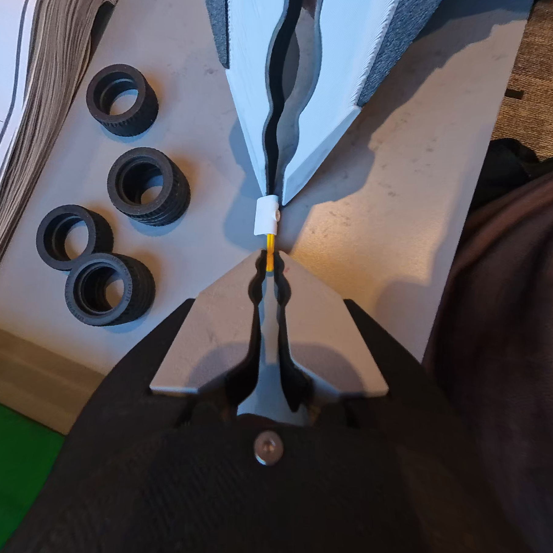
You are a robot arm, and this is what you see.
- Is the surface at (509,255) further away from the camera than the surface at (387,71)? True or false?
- true
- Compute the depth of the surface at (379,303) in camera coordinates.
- 14.8 cm
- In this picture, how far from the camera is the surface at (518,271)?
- 13.4 cm
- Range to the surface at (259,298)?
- 11.4 cm
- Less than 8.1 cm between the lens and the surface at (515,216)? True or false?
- false
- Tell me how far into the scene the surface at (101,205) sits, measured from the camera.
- 16.6 cm
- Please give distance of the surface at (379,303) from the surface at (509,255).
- 7.6 cm
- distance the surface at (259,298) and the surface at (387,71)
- 10.2 cm
